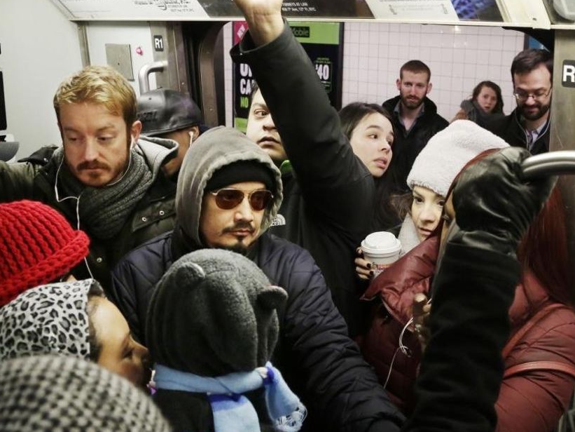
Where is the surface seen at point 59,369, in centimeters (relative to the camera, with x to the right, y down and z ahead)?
(-23, 16, 68)

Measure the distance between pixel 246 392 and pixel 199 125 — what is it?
2.40 metres

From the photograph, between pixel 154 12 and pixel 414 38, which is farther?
pixel 414 38

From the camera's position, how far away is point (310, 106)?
1.68 meters

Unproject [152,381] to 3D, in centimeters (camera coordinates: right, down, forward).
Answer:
(-24, 29, 117)

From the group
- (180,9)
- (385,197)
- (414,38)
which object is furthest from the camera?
(414,38)

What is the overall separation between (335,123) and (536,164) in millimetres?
932

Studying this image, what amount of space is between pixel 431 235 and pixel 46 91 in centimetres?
364

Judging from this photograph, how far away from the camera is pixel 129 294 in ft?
5.77

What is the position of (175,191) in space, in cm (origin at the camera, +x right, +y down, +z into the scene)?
(-39, -9, 229)

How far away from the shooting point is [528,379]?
58.8 inches

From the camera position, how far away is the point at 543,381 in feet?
4.91

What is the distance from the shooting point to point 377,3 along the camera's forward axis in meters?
2.64

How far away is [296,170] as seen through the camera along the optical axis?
1816 mm

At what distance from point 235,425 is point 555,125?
1.63 m

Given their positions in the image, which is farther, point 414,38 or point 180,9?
point 414,38

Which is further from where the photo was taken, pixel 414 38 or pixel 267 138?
pixel 414 38

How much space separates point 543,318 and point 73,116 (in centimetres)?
152

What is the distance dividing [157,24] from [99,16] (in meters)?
0.56

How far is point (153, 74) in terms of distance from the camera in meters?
4.03

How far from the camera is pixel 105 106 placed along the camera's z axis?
2.14 meters

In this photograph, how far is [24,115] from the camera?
4.64m

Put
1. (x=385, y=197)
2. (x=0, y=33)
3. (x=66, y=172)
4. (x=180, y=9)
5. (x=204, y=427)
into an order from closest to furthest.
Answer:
(x=204, y=427)
(x=66, y=172)
(x=385, y=197)
(x=180, y=9)
(x=0, y=33)
